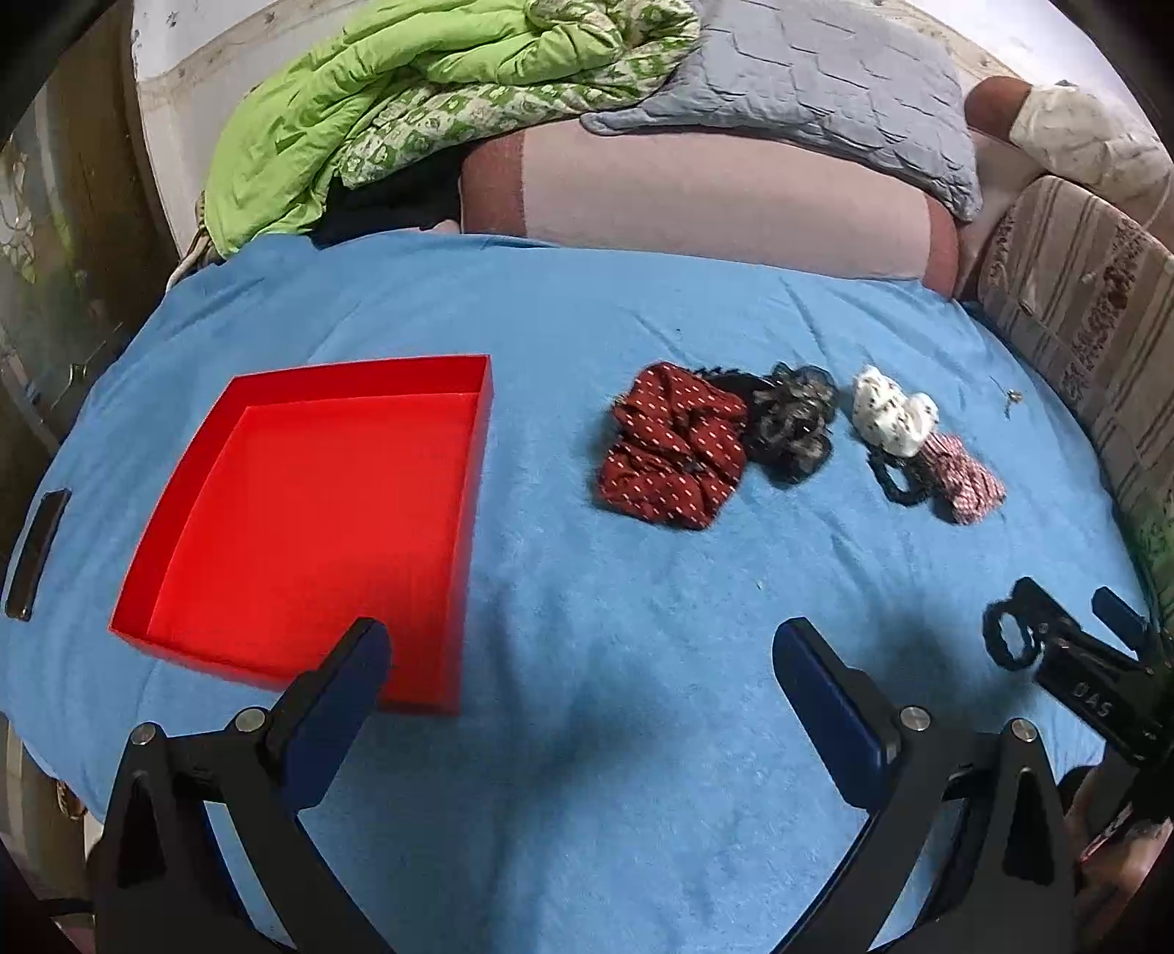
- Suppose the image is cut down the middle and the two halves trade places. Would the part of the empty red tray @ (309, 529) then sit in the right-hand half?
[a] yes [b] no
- a
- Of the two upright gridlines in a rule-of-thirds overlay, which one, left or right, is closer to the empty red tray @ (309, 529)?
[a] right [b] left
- b
